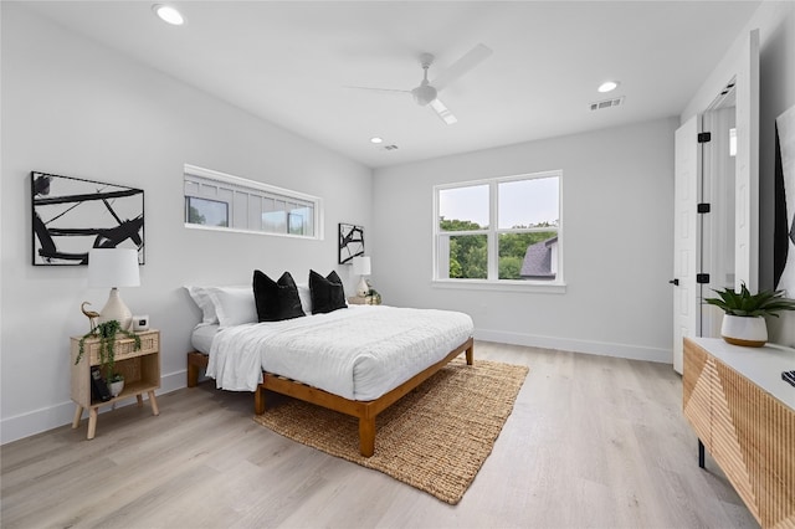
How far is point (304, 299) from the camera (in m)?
3.67
